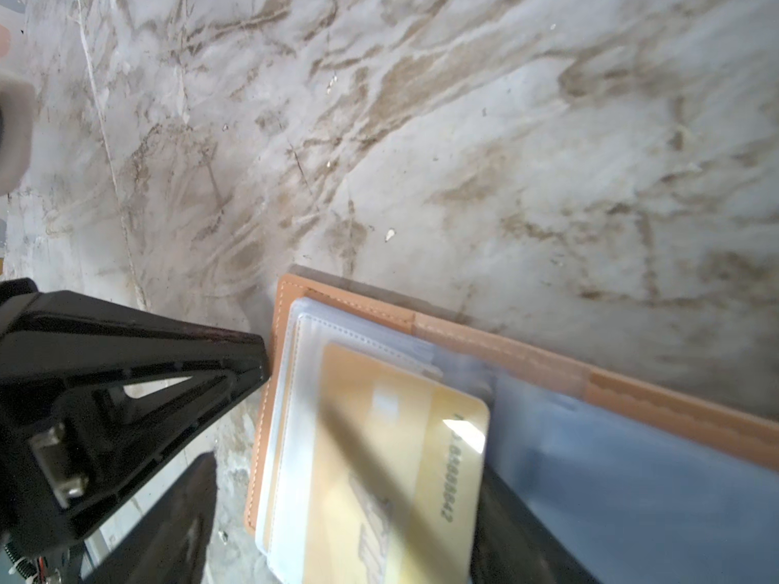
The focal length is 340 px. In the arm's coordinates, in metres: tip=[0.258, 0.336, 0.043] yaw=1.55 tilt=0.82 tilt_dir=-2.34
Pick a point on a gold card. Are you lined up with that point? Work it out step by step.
Gold card: at (401, 431)
Going straight down, the gripper lands at: (356, 457)
Error right in the image ~ 0.016 m
Error up in the image ~ 0.010 m
Image right, in the arm's axes = (cos(yaw), sin(yaw)) = (cos(1.55), sin(1.55)) = (0.021, 1.000)
Image up, in the arm's axes = (-sin(yaw), cos(yaw)) = (-1.000, 0.021)
Move = error right * image right + error up * image up = 0.016 * (0.021, 1.000) + 0.010 * (-1.000, 0.021) = (-0.010, 0.016) m
Goal = tip + move = (0.258, 0.336) + (-0.010, 0.016) = (0.248, 0.352) m
Length of the move = sqrt((-0.010)**2 + 0.016**2) = 0.019 m
Lined up (within 0.02 m)? 0.019 < 0.02, so yes
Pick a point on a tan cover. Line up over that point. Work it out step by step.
Tan cover: at (551, 369)
Going straight down, the gripper lands at: (356, 457)
Error right in the image ~ 0.049 m
Error up in the image ~ 0.027 m
Image right, in the arm's axes = (cos(yaw), sin(yaw)) = (cos(1.55), sin(1.55)) = (0.021, 1.000)
Image up, in the arm's axes = (-sin(yaw), cos(yaw)) = (-1.000, 0.021)
Move = error right * image right + error up * image up = 0.049 * (0.021, 1.000) + 0.027 * (-1.000, 0.021) = (-0.026, 0.050) m
Goal = tip + move = (0.258, 0.336) + (-0.026, 0.050) = (0.232, 0.386) m
Length of the move = sqrt((-0.026)**2 + 0.050**2) = 0.056 m
Lined up before moving (within 0.02 m)? 0.056 >= 0.02, so no
